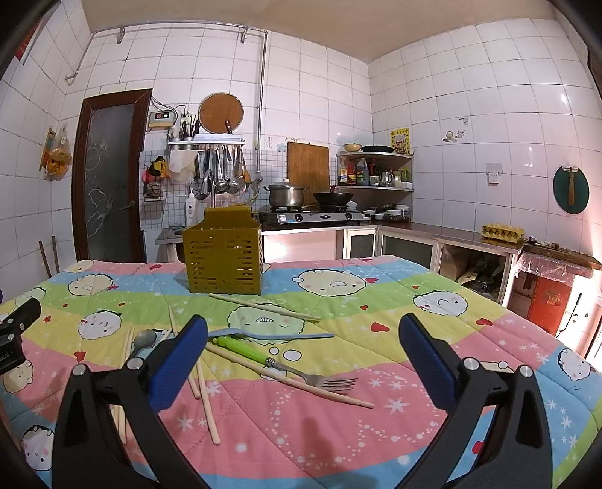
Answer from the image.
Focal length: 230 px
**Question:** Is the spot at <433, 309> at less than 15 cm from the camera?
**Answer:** no

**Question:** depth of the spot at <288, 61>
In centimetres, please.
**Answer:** around 169.4 cm

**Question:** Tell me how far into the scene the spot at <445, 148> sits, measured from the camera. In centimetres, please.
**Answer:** around 160.6 cm

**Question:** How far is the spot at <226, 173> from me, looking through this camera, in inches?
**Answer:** around 63.3 in

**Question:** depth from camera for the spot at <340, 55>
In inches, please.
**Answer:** around 76.5 in

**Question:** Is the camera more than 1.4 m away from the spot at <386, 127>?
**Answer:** yes

